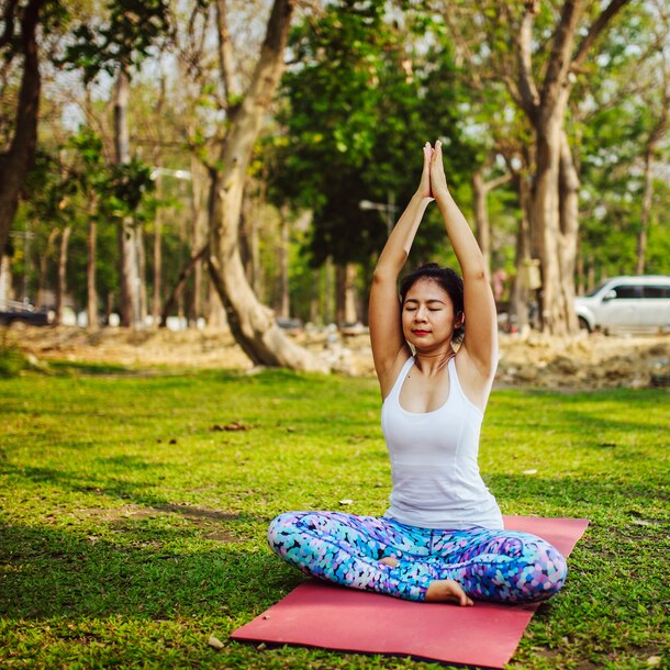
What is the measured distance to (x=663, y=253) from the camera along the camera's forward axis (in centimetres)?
5320

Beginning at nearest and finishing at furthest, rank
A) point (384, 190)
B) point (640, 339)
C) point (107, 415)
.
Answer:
point (107, 415) → point (640, 339) → point (384, 190)

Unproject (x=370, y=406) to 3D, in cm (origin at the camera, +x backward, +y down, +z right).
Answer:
(-1070, 93, 46)

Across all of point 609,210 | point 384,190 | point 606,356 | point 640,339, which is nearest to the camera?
point 606,356

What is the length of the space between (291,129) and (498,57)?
8768 mm

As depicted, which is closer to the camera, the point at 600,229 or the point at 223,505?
the point at 223,505

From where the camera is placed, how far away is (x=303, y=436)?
8.20 m

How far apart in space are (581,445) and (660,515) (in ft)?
9.06

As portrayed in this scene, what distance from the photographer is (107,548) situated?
431cm

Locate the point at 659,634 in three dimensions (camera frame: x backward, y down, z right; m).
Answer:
(-3.03, 1.10, 1.19)

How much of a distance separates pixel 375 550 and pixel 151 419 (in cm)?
625

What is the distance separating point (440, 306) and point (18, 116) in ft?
36.0

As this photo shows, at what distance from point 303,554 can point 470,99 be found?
77.4ft

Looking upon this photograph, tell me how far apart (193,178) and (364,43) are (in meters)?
17.9

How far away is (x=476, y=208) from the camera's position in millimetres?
30823

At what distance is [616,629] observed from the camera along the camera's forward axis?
10.1 feet

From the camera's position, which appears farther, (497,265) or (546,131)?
(497,265)

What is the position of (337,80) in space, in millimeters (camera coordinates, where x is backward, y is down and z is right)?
(-13989, -4303, 46)

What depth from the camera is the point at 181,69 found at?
69.3 ft

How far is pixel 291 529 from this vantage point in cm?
355

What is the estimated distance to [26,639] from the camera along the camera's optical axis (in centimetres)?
306

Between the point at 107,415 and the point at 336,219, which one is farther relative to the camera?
the point at 336,219

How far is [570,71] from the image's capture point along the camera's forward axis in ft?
57.1
